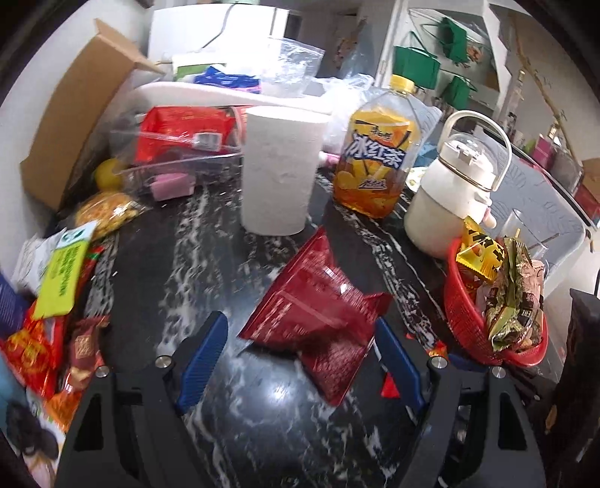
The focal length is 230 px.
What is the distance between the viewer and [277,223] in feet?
0.796

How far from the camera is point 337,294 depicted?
5.52 inches

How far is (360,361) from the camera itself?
140mm

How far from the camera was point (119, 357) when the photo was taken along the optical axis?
0.127 metres

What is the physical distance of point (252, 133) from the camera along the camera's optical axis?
17.9 cm

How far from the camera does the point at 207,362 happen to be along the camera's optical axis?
84 mm

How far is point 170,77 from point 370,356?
1.975ft

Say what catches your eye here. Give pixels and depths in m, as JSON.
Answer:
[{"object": "dark red bags", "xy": [314, 319], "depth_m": 0.139}]

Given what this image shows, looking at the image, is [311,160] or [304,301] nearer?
[304,301]

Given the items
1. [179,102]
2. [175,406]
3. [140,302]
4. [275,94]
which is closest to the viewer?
[175,406]

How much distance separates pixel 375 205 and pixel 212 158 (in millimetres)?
232

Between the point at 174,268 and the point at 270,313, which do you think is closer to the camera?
the point at 270,313

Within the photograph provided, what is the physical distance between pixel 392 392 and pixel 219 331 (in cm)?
14.3

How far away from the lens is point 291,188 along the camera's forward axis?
215mm

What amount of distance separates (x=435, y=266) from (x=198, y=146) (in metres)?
0.361

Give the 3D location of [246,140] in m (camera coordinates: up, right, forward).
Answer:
(0.104, -0.047, 0.189)

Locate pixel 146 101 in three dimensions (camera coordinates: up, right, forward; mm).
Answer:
(228, -228, 229)

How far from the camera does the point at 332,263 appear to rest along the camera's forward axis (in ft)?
0.513
